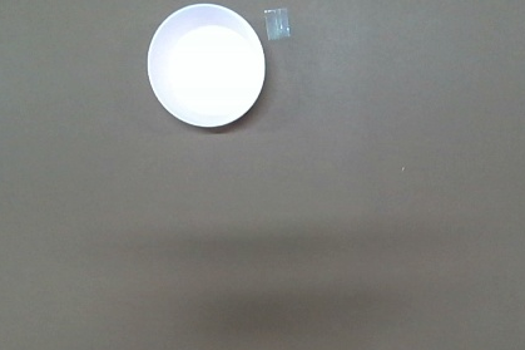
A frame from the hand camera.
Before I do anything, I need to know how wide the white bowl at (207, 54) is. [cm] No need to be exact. 12 centimetres
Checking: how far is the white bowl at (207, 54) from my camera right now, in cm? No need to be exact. 52 centimetres
